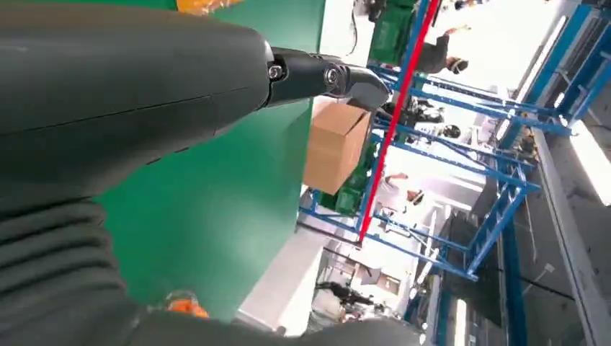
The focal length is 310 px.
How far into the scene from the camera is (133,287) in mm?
381

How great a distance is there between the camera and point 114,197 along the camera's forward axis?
0.312 metres
